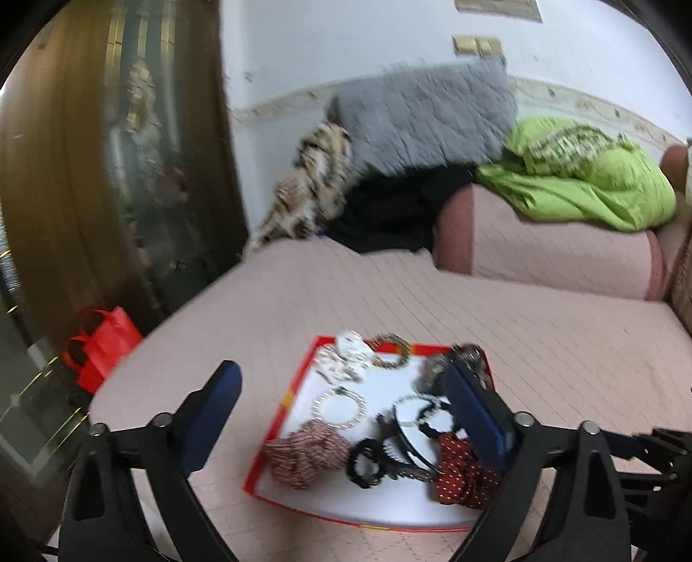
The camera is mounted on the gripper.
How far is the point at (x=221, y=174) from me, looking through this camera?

99.1 centimetres.

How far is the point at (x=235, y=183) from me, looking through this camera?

104.9 centimetres.

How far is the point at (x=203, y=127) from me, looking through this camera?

84.0 centimetres.

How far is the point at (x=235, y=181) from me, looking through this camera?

104.5 centimetres.

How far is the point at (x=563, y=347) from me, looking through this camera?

35.6 centimetres.

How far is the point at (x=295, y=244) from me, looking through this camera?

81.9 centimetres.

